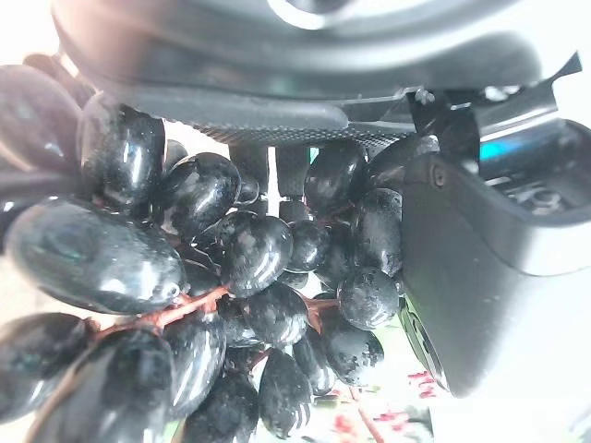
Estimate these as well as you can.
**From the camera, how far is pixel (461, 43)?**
approx. 0.051 m

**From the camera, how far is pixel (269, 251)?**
approx. 0.085 m

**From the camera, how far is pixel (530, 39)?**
approx. 0.050 m

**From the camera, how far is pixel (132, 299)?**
approx. 0.071 m

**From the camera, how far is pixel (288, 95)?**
approx. 0.060 m

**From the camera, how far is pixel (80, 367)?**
approx. 0.068 m

